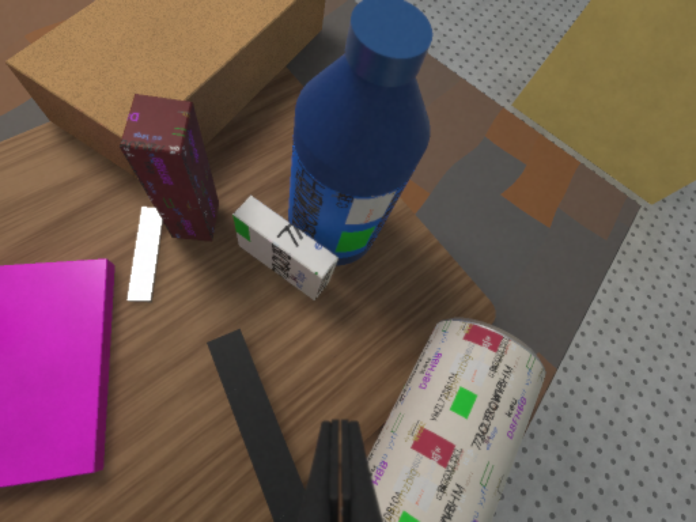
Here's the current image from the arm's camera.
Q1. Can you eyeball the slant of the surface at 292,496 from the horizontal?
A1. ~0°

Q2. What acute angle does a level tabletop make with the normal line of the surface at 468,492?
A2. ~79°

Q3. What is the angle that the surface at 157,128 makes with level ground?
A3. ~0°

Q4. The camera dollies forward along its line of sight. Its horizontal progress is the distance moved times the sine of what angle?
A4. ~23°

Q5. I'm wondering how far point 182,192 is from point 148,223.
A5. ~7 centimetres

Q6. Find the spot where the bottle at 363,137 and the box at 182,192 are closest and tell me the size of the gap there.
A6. ~5 centimetres

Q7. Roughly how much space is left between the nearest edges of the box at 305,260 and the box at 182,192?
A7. ~2 centimetres

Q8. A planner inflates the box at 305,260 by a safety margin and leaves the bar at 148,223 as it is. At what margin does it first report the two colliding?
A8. ~5 centimetres

